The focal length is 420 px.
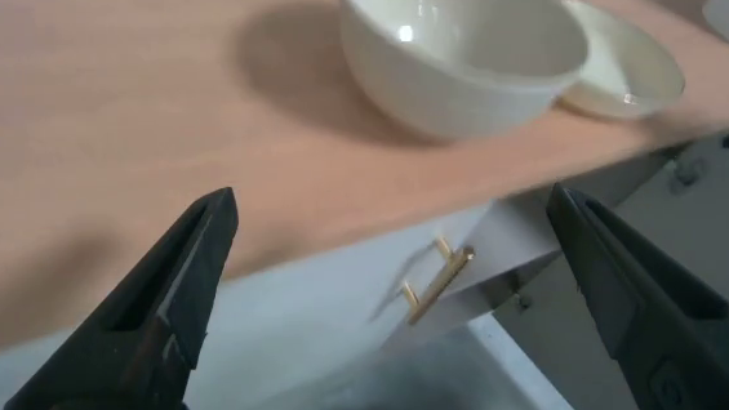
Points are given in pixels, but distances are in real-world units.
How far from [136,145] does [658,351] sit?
20.4cm

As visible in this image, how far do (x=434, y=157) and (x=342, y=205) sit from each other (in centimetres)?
6.8

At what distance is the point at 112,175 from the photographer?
0.579 ft

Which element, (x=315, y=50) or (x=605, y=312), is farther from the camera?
(x=315, y=50)

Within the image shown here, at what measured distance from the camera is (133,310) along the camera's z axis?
84mm

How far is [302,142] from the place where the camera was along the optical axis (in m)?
0.218

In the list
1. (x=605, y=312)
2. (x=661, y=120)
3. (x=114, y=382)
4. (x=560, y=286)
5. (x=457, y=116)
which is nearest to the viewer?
(x=114, y=382)

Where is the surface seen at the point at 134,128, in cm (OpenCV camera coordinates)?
(-10.8, -3.6, 19.9)

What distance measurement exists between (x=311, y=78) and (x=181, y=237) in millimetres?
182

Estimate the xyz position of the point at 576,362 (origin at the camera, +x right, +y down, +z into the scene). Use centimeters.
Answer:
(40.8, 30.4, 79.1)

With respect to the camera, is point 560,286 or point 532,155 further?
point 560,286

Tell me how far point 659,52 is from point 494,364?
81.9cm

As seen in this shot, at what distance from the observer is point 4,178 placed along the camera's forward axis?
164 millimetres

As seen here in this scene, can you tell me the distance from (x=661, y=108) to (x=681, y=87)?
0.162 feet

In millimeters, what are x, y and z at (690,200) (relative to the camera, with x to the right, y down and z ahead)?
(435, -6, 552)

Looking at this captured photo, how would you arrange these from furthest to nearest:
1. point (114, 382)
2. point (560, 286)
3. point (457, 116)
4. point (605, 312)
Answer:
point (560, 286) → point (457, 116) → point (605, 312) → point (114, 382)

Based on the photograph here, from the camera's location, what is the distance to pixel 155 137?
0.198m

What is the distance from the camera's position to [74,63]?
8.70 inches

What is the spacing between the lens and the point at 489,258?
0.669m

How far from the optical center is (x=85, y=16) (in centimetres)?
25.5

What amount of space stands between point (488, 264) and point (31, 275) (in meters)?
0.609

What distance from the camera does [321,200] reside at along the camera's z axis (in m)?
0.193
